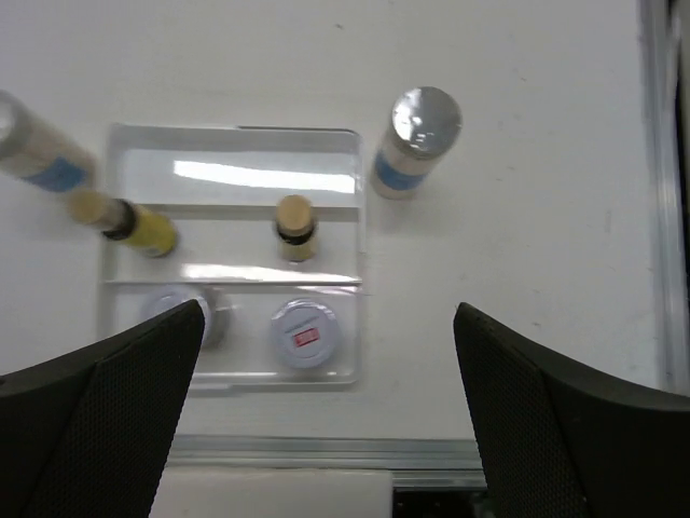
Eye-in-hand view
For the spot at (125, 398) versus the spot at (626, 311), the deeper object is the spot at (626, 311).
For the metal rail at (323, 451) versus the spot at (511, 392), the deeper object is the metal rail at (323, 451).
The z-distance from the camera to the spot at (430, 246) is 19.2 in.
